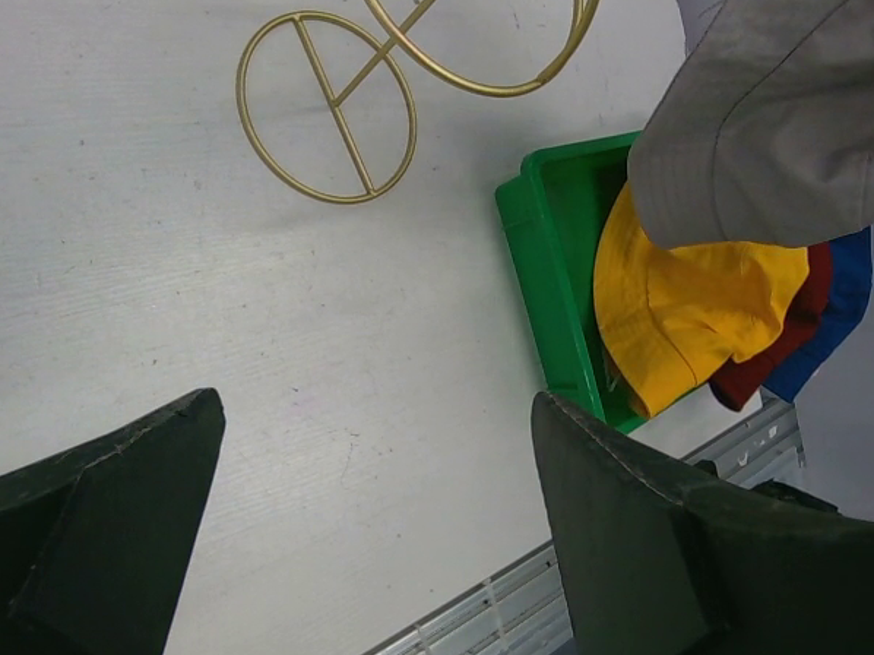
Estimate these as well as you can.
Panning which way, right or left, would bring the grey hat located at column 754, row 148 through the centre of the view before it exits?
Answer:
Right.
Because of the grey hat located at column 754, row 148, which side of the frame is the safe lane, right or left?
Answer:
Left.
